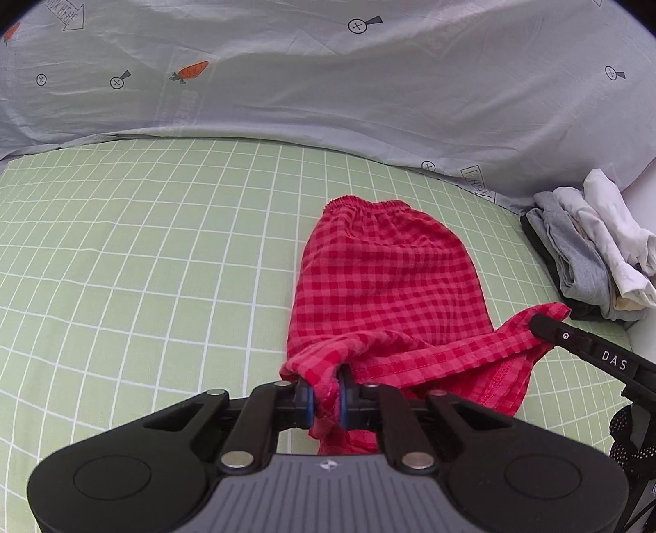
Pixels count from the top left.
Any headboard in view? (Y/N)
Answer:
N
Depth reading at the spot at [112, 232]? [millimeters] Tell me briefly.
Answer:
Close to 284 millimeters.
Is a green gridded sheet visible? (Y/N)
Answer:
Y
